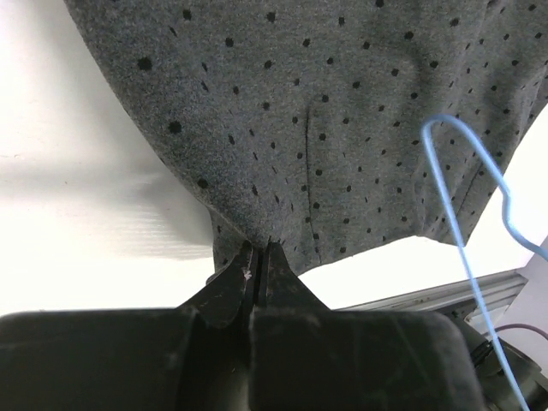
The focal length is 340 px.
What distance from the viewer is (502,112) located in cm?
27.3

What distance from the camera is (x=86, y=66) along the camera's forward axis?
131 mm

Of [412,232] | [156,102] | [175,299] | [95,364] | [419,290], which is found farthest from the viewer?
[419,290]

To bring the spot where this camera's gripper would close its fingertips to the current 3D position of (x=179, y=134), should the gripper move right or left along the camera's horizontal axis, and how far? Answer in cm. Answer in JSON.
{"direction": "left", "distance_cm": 3.1}

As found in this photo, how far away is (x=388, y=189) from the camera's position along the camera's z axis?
24.5 centimetres

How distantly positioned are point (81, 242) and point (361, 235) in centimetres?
17.1

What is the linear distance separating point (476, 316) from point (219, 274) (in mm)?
609

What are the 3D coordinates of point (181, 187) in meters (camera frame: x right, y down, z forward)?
(-0.051, -0.012, 0.181)

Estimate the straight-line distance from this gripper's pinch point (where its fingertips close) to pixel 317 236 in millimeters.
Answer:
77

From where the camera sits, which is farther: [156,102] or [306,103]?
[306,103]

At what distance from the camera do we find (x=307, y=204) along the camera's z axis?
0.211 metres

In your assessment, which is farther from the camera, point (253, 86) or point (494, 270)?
point (494, 270)

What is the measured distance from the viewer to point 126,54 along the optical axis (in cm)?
11.6

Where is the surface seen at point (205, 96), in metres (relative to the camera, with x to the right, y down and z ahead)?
(-0.028, -0.045, 0.132)

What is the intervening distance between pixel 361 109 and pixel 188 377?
192 mm

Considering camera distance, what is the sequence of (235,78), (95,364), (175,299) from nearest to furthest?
(95,364) → (235,78) → (175,299)

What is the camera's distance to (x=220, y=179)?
0.449ft

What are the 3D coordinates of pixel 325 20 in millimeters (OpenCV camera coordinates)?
(25, -94, 166)

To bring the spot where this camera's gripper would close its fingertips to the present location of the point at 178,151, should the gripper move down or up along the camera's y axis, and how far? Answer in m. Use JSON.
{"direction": "up", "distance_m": 0.039}

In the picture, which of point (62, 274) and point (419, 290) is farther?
point (419, 290)

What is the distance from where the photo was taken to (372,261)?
1.064ft

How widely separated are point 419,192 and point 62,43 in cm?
24.6

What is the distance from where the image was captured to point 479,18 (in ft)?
0.570

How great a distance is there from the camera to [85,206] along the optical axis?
159 mm

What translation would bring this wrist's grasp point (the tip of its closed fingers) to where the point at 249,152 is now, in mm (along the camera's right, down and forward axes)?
(-6, -43, 5)

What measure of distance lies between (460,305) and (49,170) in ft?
1.838

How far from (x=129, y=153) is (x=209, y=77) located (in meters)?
0.052
